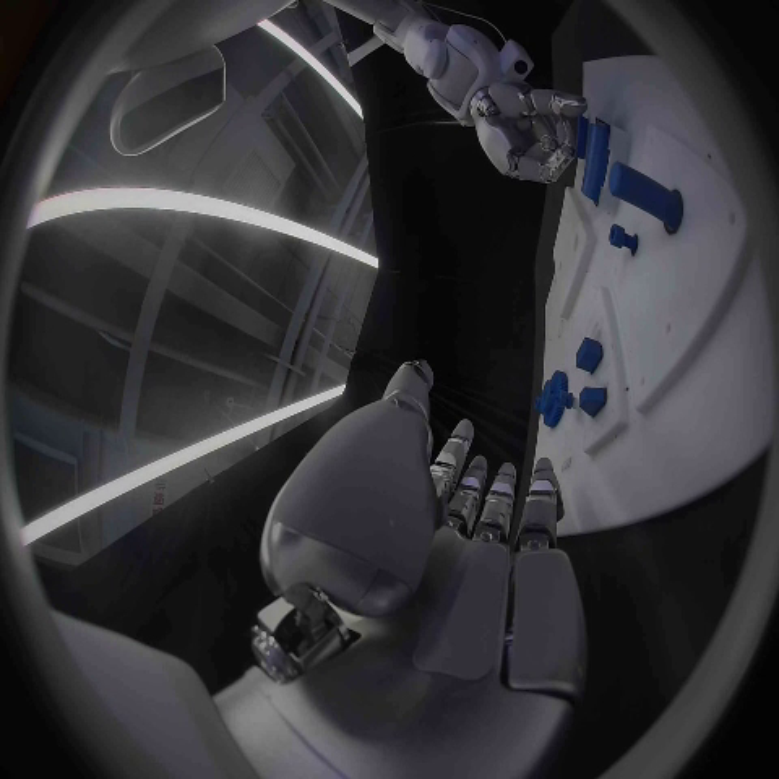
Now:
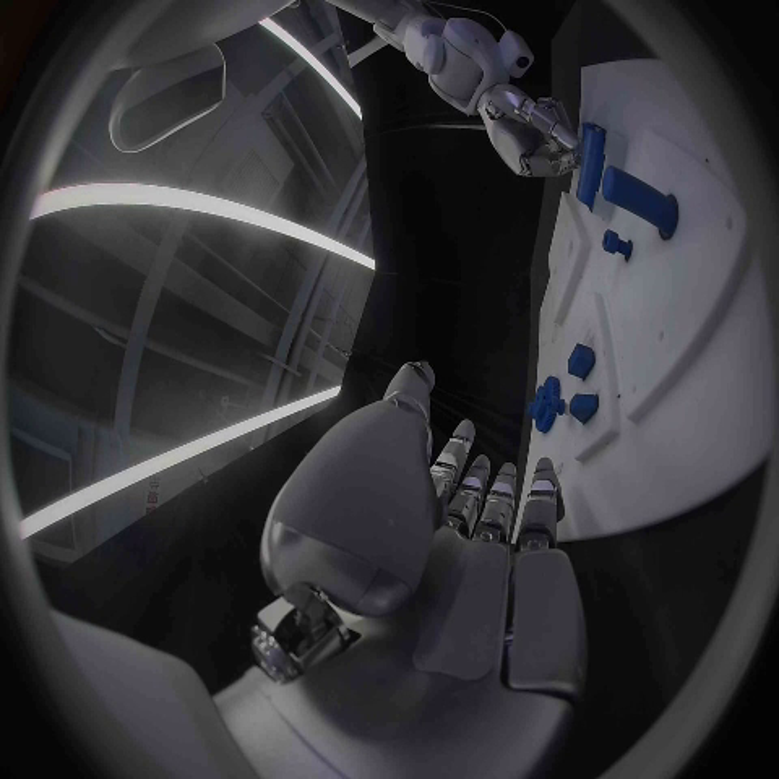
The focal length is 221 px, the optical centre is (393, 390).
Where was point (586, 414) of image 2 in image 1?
[595, 407]
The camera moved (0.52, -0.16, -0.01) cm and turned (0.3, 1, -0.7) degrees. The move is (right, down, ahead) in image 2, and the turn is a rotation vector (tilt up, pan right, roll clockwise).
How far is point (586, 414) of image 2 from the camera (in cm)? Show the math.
In image 1: (595, 407)
Lens distortion: too large to triangulate
Estimated depth ≈ 12.3 cm
